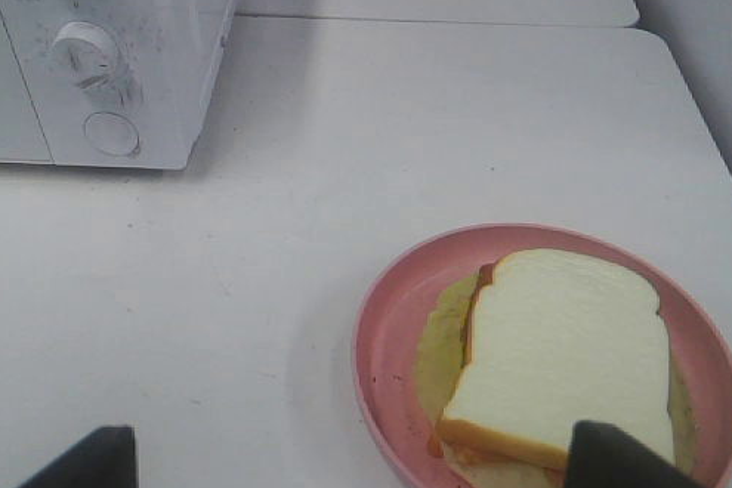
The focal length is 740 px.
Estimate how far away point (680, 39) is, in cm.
67.5
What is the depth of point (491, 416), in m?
0.350
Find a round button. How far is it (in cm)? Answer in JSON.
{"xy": [110, 132], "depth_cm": 49.6}
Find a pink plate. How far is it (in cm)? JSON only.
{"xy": [400, 302], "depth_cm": 44.0}
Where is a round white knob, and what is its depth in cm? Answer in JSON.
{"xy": [83, 48], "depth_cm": 43.2}
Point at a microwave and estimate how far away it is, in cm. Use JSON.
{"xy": [21, 61], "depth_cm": 45.9}
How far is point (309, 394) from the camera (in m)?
0.415
